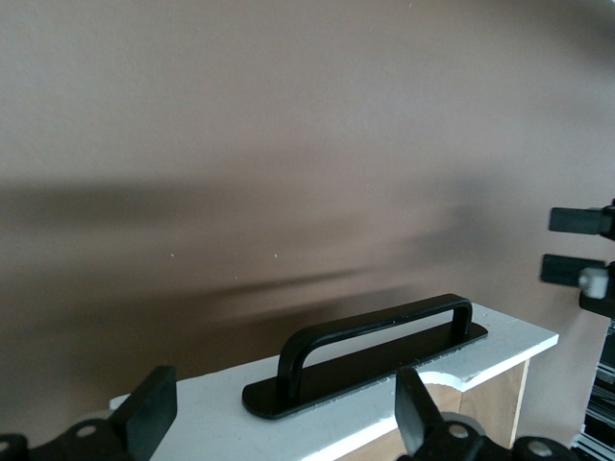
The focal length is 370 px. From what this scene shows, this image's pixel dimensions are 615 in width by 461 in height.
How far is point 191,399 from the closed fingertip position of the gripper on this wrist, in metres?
0.083

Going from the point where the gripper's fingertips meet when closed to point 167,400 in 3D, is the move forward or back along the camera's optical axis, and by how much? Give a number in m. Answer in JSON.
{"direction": "back", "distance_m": 0.021}

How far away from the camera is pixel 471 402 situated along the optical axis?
0.370 metres

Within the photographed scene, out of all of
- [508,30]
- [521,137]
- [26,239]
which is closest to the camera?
[26,239]

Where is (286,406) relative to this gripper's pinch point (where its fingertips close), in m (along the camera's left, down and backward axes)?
(0.003, 0.034, -0.043)

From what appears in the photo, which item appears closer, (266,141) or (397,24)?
(266,141)

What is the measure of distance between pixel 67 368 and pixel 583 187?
915 mm

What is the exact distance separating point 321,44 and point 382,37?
0.256 feet

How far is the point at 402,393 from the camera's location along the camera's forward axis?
0.448ft

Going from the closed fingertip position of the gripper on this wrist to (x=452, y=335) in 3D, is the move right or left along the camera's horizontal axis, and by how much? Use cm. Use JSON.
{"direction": "right", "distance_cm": 12.6}

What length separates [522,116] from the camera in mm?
555

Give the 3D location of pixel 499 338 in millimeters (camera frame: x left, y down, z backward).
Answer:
(-163, 90, -320)

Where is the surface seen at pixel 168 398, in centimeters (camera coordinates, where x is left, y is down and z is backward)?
(5.5, 6.4, -14.5)

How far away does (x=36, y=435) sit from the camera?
261 millimetres

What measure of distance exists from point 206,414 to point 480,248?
493mm

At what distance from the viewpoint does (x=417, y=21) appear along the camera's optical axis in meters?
0.387

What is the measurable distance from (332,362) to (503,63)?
18.41 inches

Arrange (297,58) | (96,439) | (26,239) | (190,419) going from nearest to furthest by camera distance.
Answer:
(96,439), (190,419), (26,239), (297,58)

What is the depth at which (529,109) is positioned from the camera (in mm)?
564

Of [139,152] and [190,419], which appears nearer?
[190,419]

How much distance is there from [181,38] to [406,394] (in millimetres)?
264

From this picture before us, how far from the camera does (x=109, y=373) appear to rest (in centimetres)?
28.1

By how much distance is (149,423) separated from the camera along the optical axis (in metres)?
0.126

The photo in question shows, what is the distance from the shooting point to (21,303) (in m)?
0.237

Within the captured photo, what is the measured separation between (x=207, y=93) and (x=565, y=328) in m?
0.982

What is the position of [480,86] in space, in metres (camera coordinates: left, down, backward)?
(-0.220, -0.191, -0.478)

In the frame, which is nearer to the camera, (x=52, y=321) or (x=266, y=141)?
(x=52, y=321)
